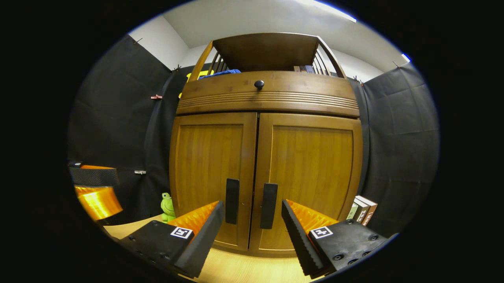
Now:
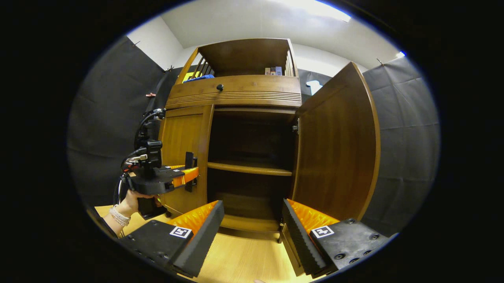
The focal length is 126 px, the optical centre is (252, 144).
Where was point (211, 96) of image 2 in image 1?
[246, 97]
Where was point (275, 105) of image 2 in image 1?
[335, 113]
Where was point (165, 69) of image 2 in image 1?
[171, 68]
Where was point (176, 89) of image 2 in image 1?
[191, 87]
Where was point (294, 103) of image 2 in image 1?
[353, 112]
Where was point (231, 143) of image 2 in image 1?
hidden
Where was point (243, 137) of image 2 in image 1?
hidden
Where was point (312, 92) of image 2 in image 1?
hidden
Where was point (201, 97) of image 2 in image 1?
[231, 97]
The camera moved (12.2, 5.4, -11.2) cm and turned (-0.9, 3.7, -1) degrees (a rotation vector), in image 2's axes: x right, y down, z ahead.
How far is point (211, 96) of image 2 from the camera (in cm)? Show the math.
Match in image 1: (246, 97)
Lens distortion: too large to triangulate
Depth ≈ 42.7 cm
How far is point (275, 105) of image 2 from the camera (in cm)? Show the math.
Match in image 1: (335, 113)
Lens distortion: too large to triangulate
Depth ≈ 39.0 cm
